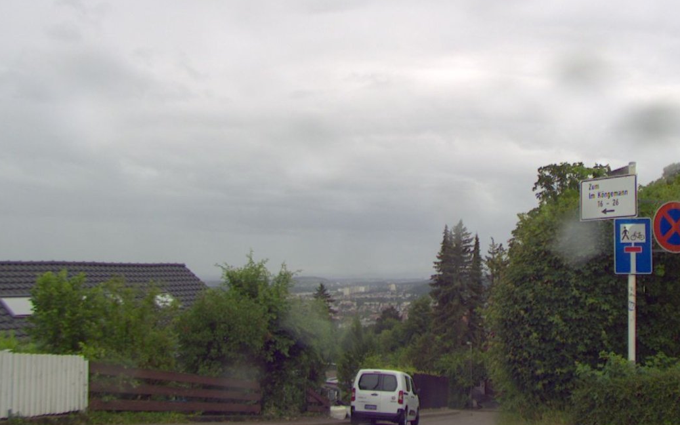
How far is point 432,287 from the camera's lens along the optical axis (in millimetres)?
67327

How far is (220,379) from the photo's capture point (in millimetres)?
15753

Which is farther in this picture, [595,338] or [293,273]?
[293,273]

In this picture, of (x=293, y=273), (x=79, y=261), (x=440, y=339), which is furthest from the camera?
(x=440, y=339)

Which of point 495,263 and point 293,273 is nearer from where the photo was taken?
point 495,263

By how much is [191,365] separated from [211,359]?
1.25 meters

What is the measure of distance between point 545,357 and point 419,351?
67709mm

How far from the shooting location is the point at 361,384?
21176mm

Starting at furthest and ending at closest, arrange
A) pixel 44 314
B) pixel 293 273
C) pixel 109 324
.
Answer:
pixel 293 273 > pixel 109 324 > pixel 44 314

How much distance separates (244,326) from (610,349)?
1064cm

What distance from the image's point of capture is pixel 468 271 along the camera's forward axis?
2638 inches

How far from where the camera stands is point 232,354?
1620 cm

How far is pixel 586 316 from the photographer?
25.4ft

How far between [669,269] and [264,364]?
13588mm

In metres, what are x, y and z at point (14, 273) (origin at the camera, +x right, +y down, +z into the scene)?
(-10.88, 2.03, 22.72)

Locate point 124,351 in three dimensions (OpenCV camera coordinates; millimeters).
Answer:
(-4042, 2525, 12459)

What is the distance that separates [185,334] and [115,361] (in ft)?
14.4

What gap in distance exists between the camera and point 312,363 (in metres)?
22.9

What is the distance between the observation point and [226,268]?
20.0 meters

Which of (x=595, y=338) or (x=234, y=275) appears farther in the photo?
(x=234, y=275)

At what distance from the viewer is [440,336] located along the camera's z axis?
64591 millimetres

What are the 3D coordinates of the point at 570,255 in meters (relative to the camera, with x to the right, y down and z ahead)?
(2.92, 0.52, 8.07)

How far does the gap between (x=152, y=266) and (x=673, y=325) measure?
77.4ft
